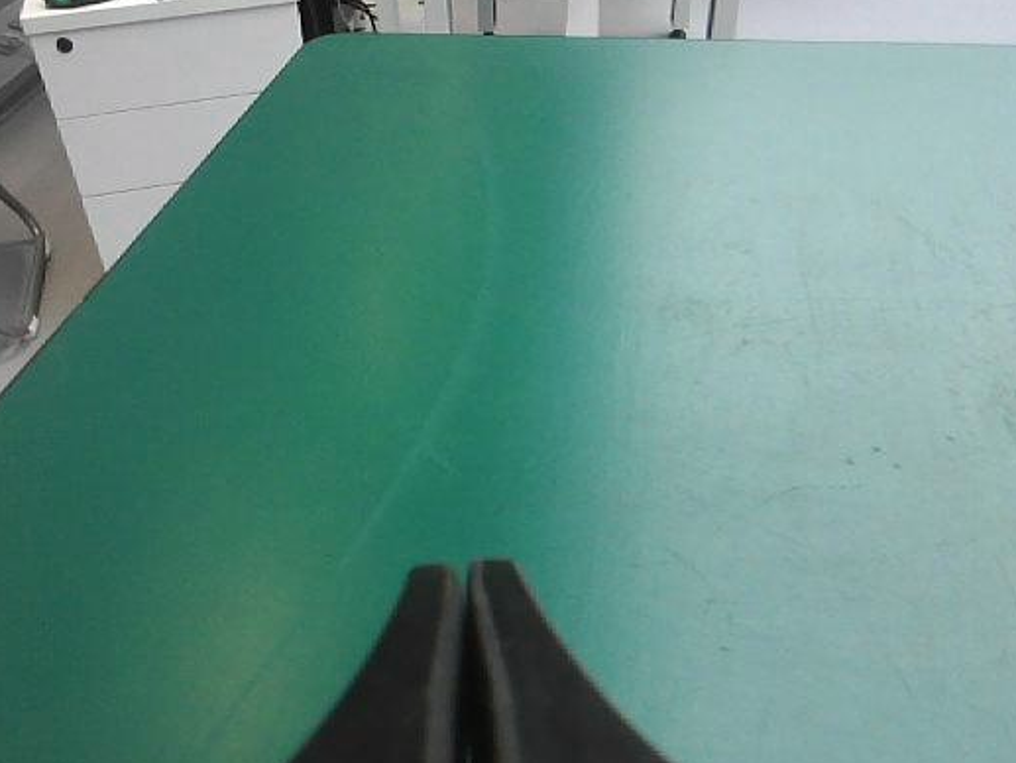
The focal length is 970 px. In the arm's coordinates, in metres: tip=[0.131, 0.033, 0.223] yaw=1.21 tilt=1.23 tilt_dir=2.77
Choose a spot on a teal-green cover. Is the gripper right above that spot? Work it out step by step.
Teal-green cover: pixel (777, 351)
Spot straight below the gripper: below the picture
Error right in the picture ~ 0.151 m
Error up in the picture ~ 0.269 m
Picture right, in the arm's axes = (cos(yaw), sin(yaw)) = (cos(1.21), sin(1.21)) = (0.353, 0.936)
Picture up, in the arm's axes = (-sin(yaw), cos(yaw)) = (-0.936, 0.353)
Move = error right * picture right + error up * picture up = 0.151 * (0.353, 0.936) + 0.269 * (-0.936, 0.353) = (-0.198, 0.236) m
New position = tip + move = (0.131, 0.033) + (-0.198, 0.236) = (-0.067, 0.269) m
Distance to move = sqrt((-0.198)**2 + 0.236**2) = 0.308 m
Lined up (within 0.02 m)? 0.308 >= 0.02, so no
